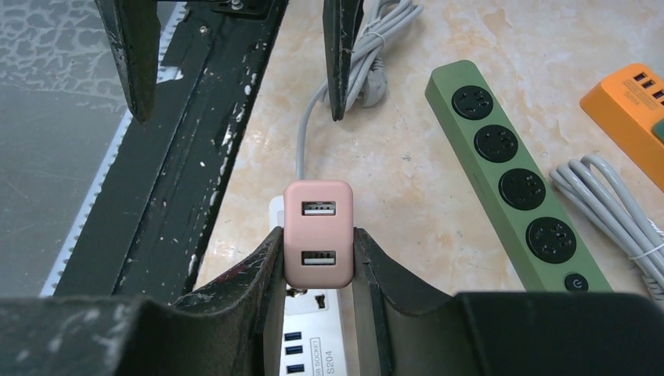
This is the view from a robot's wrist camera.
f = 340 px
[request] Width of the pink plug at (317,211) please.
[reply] 24 millimetres
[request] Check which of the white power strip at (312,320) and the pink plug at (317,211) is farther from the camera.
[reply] the white power strip
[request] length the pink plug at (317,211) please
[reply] 38 millimetres
